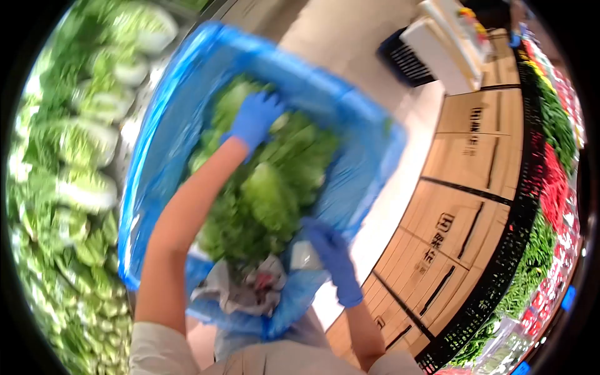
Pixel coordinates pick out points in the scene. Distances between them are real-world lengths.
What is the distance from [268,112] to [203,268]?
1.412ft

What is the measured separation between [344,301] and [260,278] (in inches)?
10.32

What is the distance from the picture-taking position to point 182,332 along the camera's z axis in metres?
0.15

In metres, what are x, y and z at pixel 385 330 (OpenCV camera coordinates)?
(0.571, 0.909, 0.917)

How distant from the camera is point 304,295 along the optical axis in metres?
0.36

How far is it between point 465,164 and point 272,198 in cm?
119.9

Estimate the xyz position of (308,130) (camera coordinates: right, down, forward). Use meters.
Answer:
(0.024, -0.154, 0.466)

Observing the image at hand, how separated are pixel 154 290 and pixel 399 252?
1369mm

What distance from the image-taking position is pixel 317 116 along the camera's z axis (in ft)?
1.53

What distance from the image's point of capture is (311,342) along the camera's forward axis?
0.41 meters

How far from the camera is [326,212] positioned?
441 mm

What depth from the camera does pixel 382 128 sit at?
0.31 metres

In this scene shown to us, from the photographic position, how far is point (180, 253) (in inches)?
8.12

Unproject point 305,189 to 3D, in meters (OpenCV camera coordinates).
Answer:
(0.017, -0.006, 0.502)

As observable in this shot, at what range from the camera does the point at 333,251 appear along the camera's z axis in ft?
0.94

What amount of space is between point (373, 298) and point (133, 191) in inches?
56.84

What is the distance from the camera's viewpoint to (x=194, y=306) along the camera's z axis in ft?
1.16

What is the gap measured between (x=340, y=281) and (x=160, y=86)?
0.45 meters
